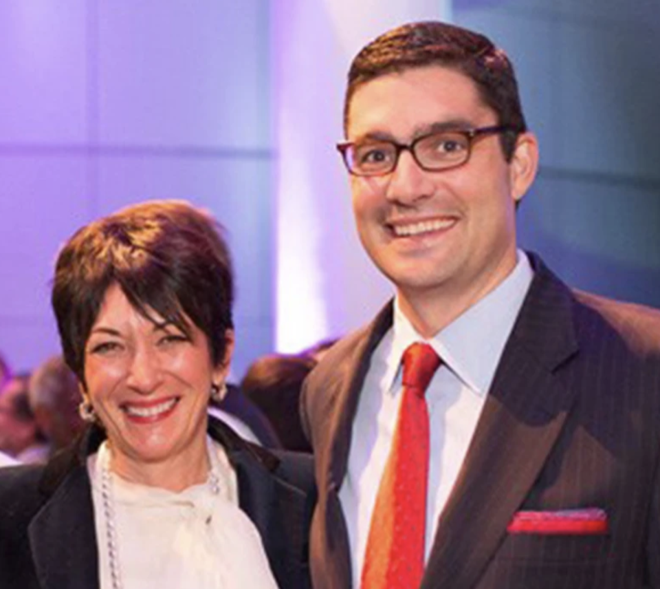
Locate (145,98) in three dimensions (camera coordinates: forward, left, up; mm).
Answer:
(9000, 1107, 1177)

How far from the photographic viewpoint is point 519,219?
19.4 feet

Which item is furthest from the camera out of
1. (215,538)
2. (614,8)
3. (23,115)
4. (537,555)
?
(23,115)

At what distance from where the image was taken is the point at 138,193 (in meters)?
9.11

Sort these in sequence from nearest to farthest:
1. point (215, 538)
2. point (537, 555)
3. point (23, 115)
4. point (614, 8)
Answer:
1. point (537, 555)
2. point (215, 538)
3. point (614, 8)
4. point (23, 115)

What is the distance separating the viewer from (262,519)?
9.24 feet

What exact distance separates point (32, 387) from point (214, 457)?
1923 millimetres

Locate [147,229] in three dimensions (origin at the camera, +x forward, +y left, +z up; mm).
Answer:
(2797, 340, 121)

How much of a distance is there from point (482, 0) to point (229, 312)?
317 centimetres

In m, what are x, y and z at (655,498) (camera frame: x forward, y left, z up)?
(2.25, -0.49, -0.31)

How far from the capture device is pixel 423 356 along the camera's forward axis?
98.5 inches

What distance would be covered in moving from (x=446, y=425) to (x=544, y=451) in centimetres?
20

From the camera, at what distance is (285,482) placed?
289 cm

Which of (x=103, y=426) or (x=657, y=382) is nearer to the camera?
(x=657, y=382)

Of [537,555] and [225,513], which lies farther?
[225,513]

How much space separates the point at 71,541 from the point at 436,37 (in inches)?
43.0

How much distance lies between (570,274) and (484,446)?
3511 millimetres

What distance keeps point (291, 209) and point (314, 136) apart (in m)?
0.54

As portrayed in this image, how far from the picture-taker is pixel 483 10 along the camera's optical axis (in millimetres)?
5730

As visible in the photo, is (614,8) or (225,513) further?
(614,8)

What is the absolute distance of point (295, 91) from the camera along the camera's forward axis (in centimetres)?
627

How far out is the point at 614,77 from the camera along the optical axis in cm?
580

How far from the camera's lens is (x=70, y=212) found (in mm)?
9094
